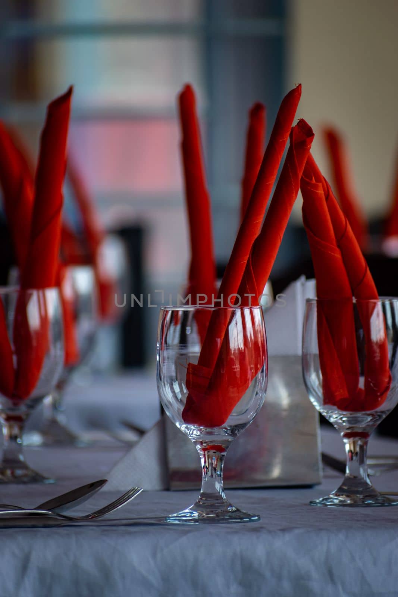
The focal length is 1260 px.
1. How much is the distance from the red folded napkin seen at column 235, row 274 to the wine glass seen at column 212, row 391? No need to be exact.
10cm
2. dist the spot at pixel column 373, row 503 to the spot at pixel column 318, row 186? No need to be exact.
25cm
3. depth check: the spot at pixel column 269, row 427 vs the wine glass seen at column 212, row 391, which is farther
the spot at pixel column 269, row 427
